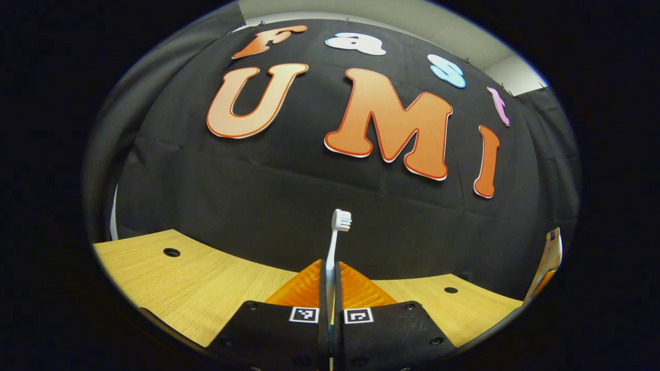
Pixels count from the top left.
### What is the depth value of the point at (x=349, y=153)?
Its depth is about 42.1 cm.

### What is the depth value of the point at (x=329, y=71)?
Its depth is about 41.3 cm.

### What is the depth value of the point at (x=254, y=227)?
Its depth is about 42.4 cm.

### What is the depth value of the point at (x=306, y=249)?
Its depth is about 43.7 cm.

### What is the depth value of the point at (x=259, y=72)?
Its depth is about 40.2 cm.

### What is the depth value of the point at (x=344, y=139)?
Its depth is about 41.9 cm.

